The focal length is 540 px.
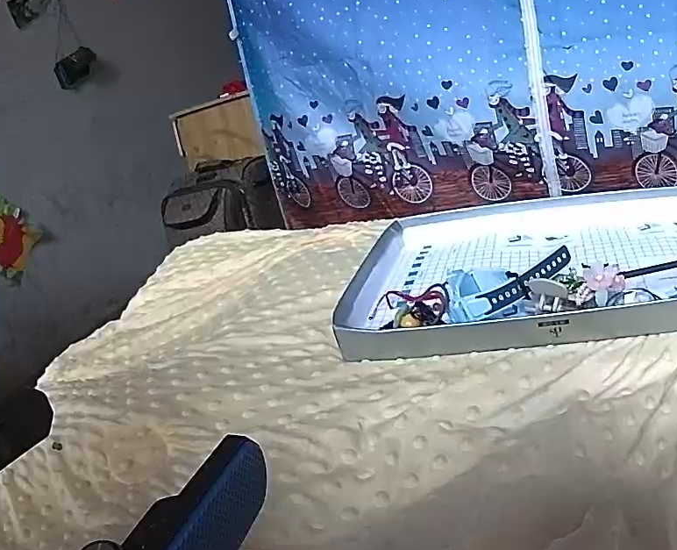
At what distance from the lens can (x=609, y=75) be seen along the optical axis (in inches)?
35.76

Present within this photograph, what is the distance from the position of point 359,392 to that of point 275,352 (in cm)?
10.5

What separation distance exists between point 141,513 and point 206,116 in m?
1.620

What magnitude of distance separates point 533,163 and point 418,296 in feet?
2.291

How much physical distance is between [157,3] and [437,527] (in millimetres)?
2908

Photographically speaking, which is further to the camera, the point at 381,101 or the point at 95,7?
the point at 95,7

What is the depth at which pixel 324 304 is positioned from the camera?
541 mm

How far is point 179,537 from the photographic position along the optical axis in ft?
0.265

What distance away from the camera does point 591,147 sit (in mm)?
991

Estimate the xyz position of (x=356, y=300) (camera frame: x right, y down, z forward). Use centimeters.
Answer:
(1.7, 2.4, 51.6)

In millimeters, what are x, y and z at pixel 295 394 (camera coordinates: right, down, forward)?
(-35, 90, 406)

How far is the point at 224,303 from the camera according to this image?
0.655 m

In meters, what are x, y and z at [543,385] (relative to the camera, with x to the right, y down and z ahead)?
(0.141, 0.078, 0.351)

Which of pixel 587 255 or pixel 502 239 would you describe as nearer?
pixel 587 255

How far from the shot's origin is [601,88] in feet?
3.040

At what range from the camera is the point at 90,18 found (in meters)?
2.161

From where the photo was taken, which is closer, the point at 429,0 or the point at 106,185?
the point at 429,0

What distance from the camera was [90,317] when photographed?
2224mm

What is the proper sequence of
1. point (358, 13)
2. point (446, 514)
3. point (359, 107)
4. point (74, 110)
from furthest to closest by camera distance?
point (74, 110), point (359, 107), point (358, 13), point (446, 514)

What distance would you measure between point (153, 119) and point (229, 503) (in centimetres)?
274.5

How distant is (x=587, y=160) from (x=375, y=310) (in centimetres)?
73.2

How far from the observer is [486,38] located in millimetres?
1017

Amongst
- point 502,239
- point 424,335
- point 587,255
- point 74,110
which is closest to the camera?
point 424,335
